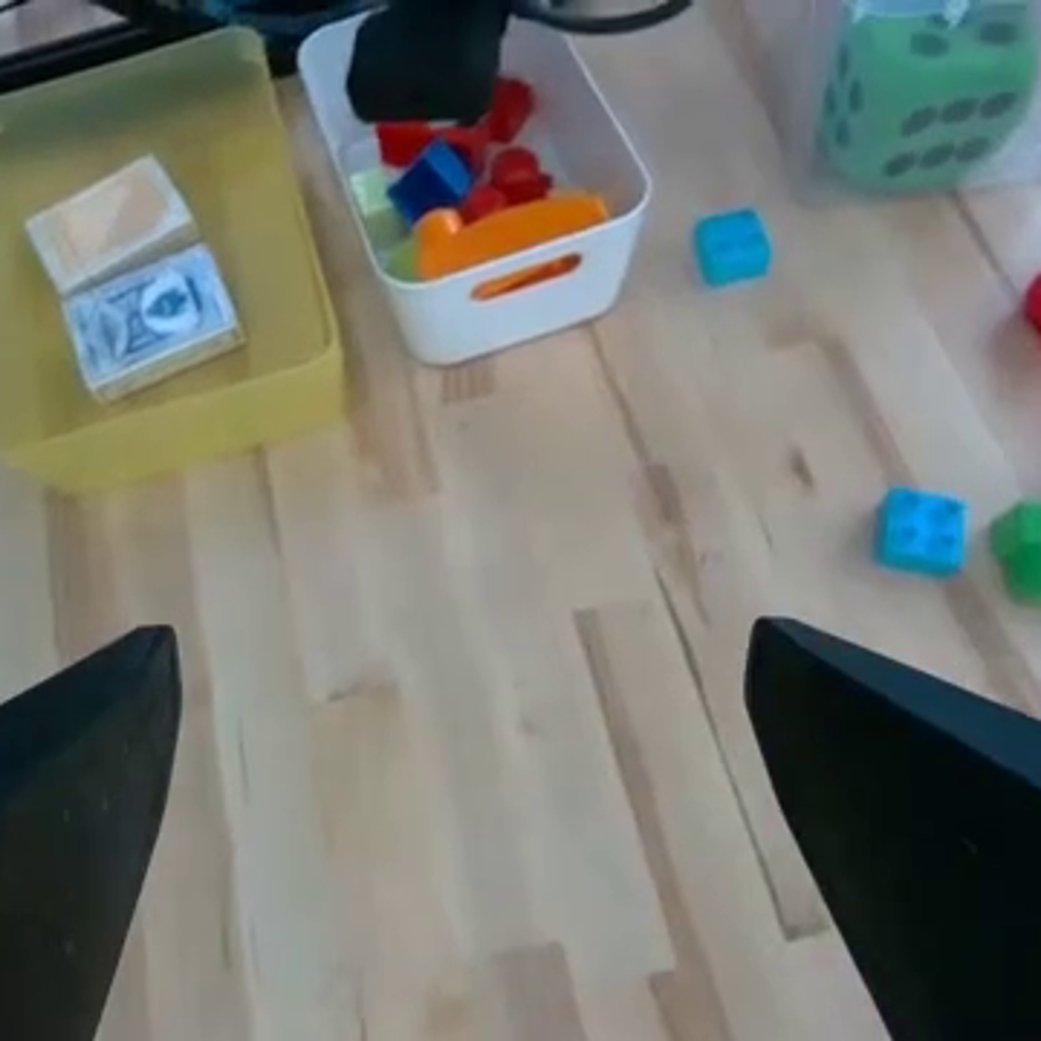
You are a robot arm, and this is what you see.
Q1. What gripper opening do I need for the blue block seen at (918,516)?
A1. approx. 3.5 centimetres

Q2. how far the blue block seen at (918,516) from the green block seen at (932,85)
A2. approx. 20.9 centimetres

